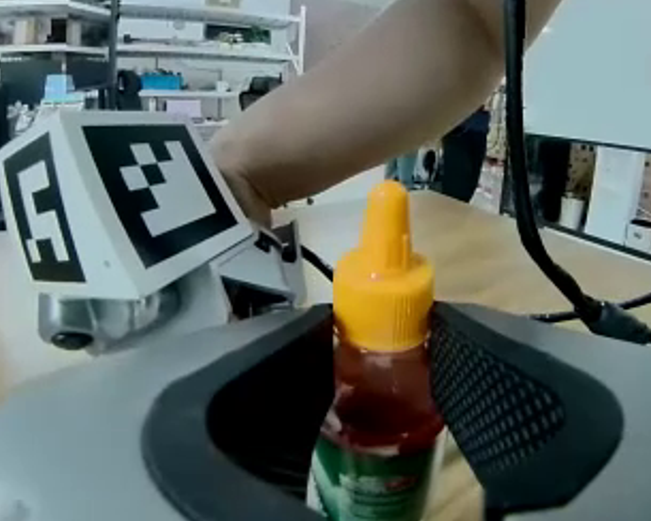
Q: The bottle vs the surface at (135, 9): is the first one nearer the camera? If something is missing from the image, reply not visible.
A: Yes
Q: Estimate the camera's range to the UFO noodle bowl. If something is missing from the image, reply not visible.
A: not visible
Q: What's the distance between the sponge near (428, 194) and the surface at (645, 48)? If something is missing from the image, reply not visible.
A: not visible
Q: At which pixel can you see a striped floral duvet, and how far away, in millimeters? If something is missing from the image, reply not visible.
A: not visible
